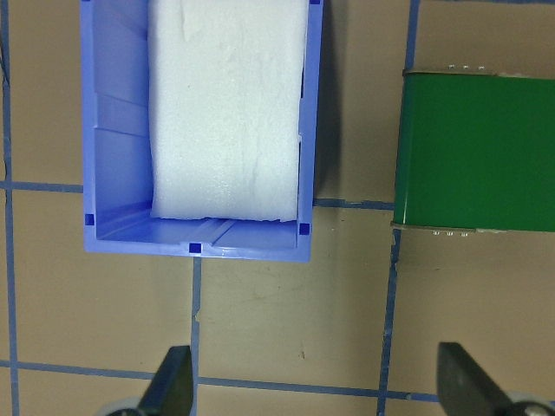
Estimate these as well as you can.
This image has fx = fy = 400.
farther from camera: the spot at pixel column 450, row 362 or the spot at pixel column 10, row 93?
the spot at pixel column 10, row 93

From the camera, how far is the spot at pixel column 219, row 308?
0.500 m

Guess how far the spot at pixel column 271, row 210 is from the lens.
0.450 m

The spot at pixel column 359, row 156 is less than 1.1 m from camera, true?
yes

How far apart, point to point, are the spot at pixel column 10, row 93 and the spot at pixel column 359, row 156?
0.424 m

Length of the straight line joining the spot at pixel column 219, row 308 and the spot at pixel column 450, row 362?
0.398 m

